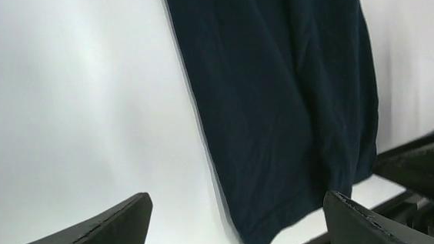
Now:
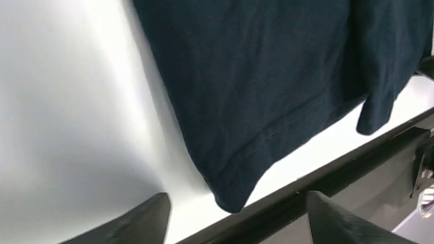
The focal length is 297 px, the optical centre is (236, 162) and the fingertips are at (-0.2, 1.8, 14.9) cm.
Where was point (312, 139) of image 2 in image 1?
[306, 218]
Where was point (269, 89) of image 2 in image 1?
[276, 186]
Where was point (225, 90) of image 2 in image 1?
[251, 186]
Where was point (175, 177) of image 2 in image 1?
[226, 239]
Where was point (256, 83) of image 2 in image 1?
[269, 182]
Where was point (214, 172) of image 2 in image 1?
[246, 232]
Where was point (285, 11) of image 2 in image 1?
[282, 144]
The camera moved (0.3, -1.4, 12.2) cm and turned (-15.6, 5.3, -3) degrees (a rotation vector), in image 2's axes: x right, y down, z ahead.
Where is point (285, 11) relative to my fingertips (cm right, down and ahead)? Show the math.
In image 1: (282, 144)
Lens distortion: small
Corrected for the turn = (282, 144) rotated by (15.6, -5.3, 3) degrees = (259, 62)
Shift in y = 62 − 11 = 51 px
Pixels from centre = 62 − 162 = -100 px
Depth = (focal length × move down − pixels from centre × move ahead) ÷ shift = (297 × (-1.4) − (-100) × 12.2) ÷ 51 = (-415.8 − (-1220)) ÷ 51 = 804.2 ÷ 51 = 15.8 cm
Right of the camera ≈ 2.6 cm
Down from the camera ≈ -8.2 cm
From the fingertips = (right, down, depth) − fingertips = (2.6, -8.2, 15.8) − (-0.2, 1.8, 14.9) = (2.8, -10.0, 0.9) cm
Is that point where the fingertips would close? no
